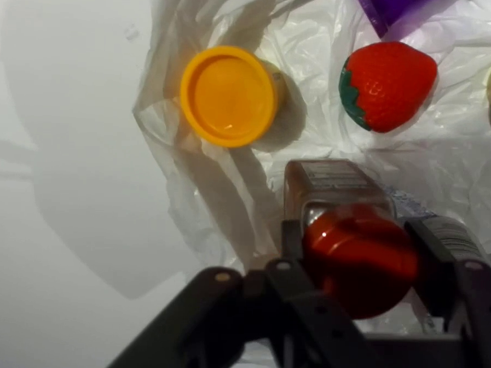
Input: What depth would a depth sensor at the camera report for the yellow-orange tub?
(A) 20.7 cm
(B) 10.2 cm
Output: (A)
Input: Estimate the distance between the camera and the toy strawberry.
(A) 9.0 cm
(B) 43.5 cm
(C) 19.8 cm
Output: (C)
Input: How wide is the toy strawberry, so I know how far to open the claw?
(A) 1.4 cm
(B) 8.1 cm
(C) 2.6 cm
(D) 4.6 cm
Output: (D)
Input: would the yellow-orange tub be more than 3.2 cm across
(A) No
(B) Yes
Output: (B)
